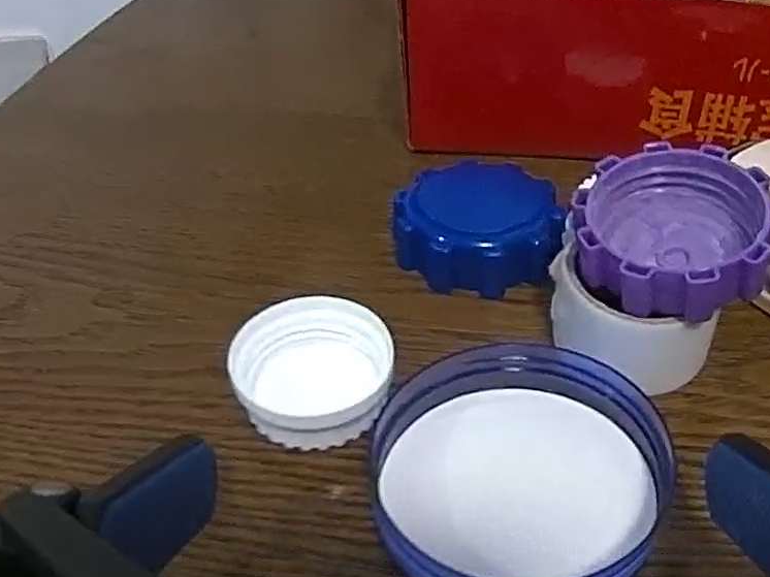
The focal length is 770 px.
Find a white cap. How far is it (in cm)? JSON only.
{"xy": [311, 370], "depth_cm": 18.6}
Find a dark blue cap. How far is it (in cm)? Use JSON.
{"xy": [476, 241], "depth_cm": 22.6}
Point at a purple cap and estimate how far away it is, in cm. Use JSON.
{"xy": [677, 241], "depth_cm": 18.6}
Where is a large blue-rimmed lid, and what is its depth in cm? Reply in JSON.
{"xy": [522, 509], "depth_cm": 16.8}
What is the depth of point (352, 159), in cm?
29.8
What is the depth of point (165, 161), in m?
0.30
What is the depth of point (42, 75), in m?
0.38
